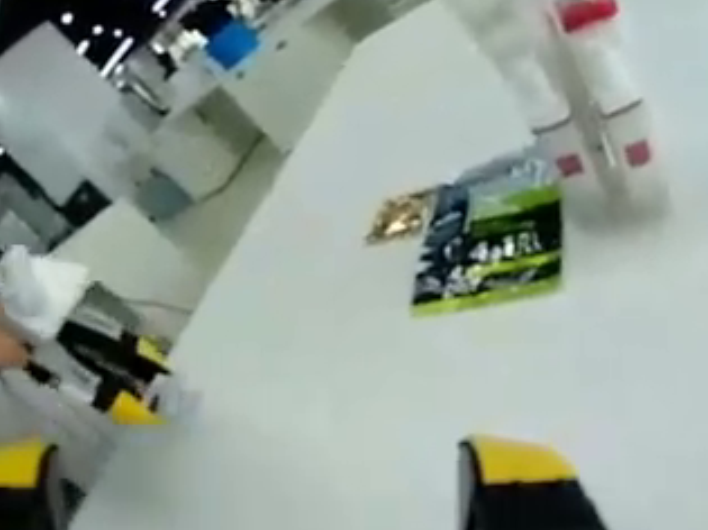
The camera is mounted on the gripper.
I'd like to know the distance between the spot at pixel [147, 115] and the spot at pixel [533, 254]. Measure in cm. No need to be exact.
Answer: roughly 412 cm
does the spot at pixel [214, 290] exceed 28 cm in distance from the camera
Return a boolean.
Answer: true
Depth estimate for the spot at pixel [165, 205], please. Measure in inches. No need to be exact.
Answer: roughly 156 in
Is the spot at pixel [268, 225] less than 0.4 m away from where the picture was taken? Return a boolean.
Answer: false
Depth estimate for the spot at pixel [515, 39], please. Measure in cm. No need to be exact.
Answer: roughly 24 cm
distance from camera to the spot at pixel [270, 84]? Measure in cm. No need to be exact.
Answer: roughly 272 cm
